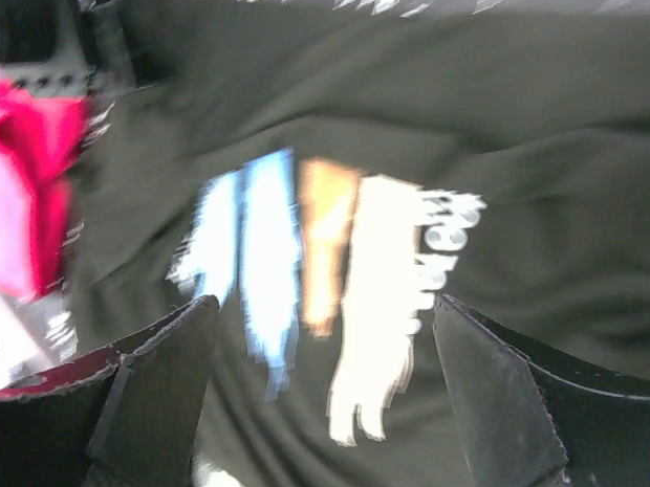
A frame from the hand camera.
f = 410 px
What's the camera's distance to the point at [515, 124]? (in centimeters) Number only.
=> 20
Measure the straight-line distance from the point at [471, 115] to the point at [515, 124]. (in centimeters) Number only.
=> 2
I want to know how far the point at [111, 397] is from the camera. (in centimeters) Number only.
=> 8
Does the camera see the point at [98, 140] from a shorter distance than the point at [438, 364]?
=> No
